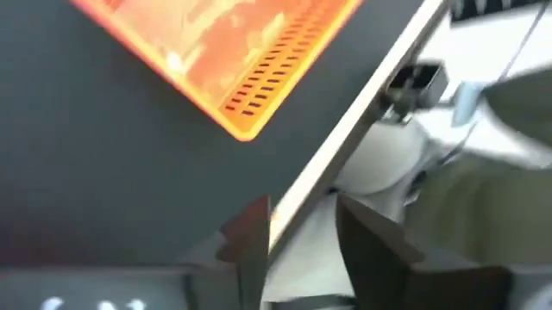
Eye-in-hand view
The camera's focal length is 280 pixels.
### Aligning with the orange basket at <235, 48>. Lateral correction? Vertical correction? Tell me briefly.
Move 43mm to the left and 61mm up.

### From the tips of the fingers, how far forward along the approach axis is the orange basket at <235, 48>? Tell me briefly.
Around 128mm to go.

